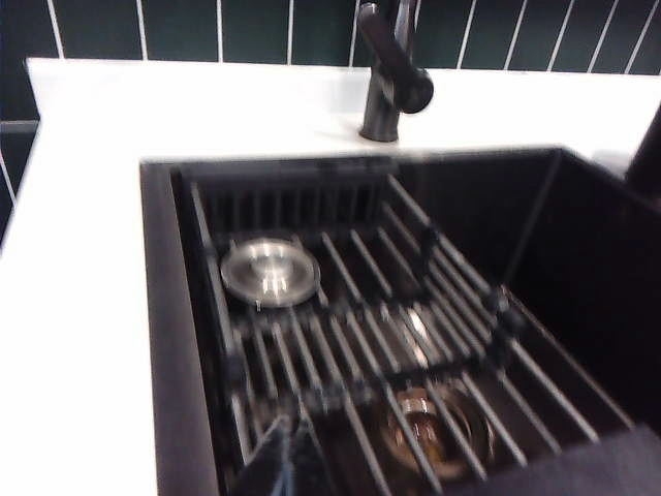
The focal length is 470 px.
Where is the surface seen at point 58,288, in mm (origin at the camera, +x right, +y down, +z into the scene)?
(-171, 24, 286)

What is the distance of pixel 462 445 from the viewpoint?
31.1cm

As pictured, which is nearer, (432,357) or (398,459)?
(432,357)

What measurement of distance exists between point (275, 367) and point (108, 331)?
0.127 meters

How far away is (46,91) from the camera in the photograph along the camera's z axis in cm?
47.4

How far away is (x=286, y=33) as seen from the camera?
0.527 meters

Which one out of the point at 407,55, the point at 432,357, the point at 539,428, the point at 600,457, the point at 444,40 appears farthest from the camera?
the point at 444,40

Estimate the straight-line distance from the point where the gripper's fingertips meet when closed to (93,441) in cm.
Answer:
16.1

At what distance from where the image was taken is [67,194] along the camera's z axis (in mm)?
372

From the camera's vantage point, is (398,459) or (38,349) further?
(398,459)

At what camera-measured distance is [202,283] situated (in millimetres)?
332

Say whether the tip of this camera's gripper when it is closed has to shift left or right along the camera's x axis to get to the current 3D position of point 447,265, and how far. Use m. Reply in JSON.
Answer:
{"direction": "right", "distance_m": 0.099}

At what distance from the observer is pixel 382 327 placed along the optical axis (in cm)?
40.0

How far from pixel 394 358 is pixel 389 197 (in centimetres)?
18.7

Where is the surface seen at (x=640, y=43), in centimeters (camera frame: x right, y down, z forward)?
(45.3, -30.9, 70.5)

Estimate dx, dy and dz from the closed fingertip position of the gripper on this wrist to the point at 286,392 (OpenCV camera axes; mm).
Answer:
(-29, 65, 243)

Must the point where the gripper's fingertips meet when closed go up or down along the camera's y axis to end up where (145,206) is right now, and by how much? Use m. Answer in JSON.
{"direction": "up", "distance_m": 0.071}

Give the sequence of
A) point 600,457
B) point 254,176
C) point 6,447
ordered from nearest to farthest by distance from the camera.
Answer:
1. point 6,447
2. point 600,457
3. point 254,176

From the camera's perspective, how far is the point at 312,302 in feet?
1.327

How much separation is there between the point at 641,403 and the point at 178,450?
0.486m

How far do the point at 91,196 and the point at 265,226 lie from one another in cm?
15.5

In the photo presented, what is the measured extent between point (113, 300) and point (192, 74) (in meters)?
0.317

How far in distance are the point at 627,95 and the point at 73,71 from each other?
0.769 meters

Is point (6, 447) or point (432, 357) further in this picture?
point (432, 357)

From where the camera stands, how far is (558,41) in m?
0.653

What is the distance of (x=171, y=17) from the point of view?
483mm

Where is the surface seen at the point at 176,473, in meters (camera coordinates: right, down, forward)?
(-0.069, 0.095, 0.199)
